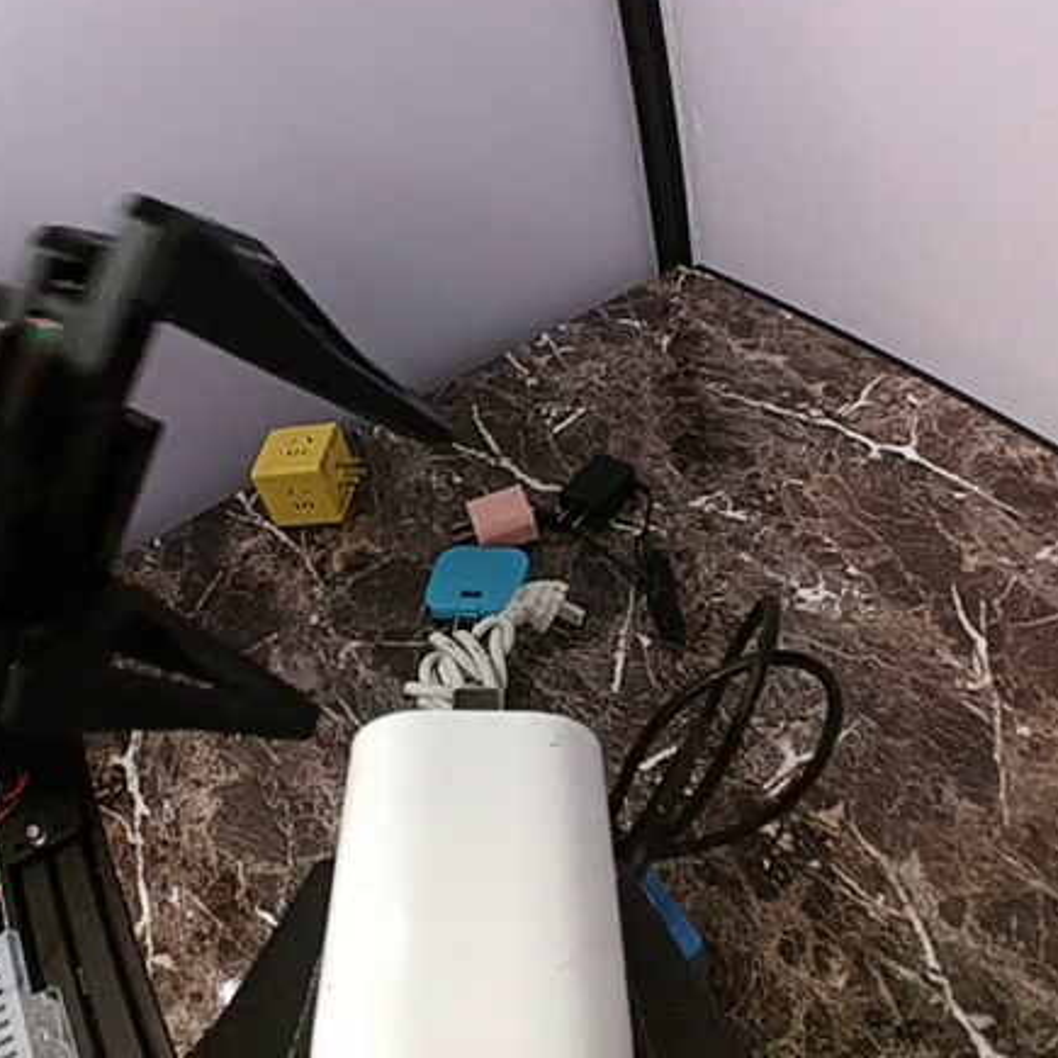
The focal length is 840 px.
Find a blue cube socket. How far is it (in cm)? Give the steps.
Location: (473, 584)
Endpoints: (429, 584), (521, 584)
Size in pixels = 521 − 429 = 92 px
Physical size ≈ 6.3 cm
Distance from the camera = focal length × physical size / size in pixels = 840 × 6.3 / 92 = 57.5 cm
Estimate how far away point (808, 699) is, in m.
0.439
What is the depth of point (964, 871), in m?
0.337
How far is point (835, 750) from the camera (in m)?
0.411
